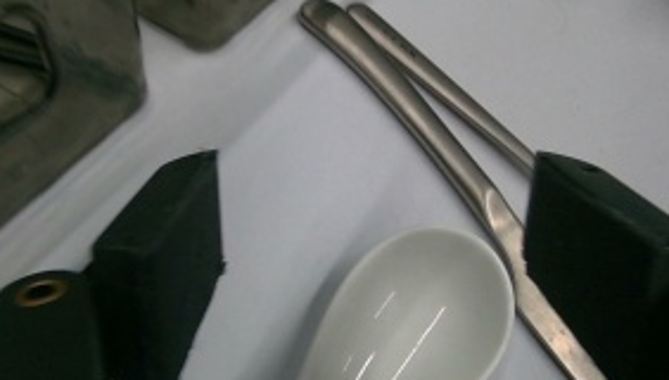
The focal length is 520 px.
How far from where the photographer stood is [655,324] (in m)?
0.071

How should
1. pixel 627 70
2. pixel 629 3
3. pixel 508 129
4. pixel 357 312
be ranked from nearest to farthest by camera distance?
pixel 357 312
pixel 508 129
pixel 627 70
pixel 629 3

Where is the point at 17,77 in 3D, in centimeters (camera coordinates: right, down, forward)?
(-10.5, -3.7, 16.6)

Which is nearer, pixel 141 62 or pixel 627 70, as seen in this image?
pixel 141 62

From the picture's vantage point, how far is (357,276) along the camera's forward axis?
5.47 inches

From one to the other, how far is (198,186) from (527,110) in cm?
15.8

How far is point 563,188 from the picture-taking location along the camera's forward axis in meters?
0.088

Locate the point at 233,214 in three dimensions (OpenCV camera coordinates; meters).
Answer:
(-0.031, 0.007, 0.158)

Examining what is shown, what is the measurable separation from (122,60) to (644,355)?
14.3 cm

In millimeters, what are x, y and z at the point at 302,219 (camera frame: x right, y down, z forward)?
(-10, 9, 161)

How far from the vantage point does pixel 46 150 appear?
5.55 inches

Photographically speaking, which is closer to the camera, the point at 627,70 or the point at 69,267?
the point at 69,267

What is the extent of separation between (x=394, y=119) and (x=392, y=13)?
60mm

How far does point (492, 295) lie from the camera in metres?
0.137

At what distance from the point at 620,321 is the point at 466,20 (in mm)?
179

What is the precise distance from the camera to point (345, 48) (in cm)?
19.7

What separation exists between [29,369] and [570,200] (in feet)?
0.261

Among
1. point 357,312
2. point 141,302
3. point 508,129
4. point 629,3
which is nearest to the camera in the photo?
point 141,302

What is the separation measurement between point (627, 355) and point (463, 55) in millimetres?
160

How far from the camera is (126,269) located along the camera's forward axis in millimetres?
66

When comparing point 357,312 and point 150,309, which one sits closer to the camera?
point 150,309

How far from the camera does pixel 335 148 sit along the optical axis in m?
0.177

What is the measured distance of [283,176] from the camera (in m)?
0.168
